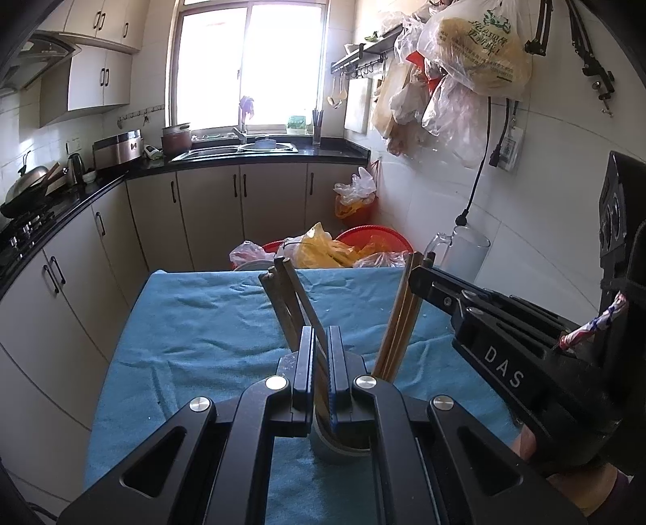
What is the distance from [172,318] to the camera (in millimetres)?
366

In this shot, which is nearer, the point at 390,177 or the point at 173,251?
the point at 390,177

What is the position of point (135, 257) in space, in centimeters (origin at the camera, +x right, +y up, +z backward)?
(-117.4, 7.3, -124.9)

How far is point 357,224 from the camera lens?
1.30 metres

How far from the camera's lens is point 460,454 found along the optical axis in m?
0.04

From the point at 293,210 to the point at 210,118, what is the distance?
1063 millimetres

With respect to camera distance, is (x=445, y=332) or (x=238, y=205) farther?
(x=238, y=205)

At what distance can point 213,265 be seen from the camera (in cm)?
151.6

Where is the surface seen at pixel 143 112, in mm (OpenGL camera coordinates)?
(-1328, 1166, -1210)

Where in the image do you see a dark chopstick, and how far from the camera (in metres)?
[301, 295], 0.161 metres

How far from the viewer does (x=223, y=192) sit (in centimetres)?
125.0

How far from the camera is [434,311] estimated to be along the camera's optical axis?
17.44 inches

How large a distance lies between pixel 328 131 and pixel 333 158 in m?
0.51

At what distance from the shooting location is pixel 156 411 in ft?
0.76

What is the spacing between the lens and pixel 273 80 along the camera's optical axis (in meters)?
1.42

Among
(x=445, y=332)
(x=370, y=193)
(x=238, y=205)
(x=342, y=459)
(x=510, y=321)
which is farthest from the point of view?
(x=238, y=205)

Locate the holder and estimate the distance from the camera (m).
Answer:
(343,450), 0.168 m

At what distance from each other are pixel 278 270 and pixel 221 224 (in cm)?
135.3

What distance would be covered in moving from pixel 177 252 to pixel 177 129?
0.82 meters
